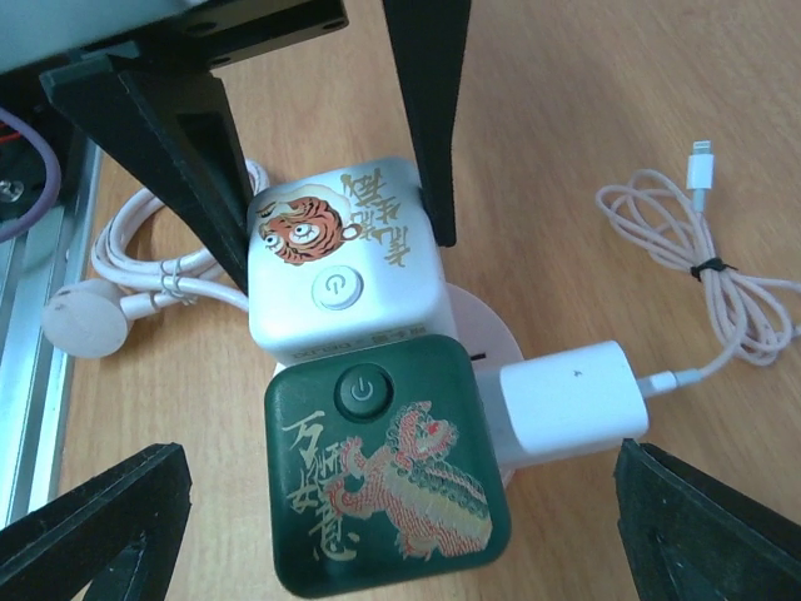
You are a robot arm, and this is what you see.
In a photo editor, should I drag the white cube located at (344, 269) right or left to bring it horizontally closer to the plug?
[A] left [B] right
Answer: B
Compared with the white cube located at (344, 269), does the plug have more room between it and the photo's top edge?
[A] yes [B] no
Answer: A
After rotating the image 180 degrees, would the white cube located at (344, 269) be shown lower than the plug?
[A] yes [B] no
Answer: A
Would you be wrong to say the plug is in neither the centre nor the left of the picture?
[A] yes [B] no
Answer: B
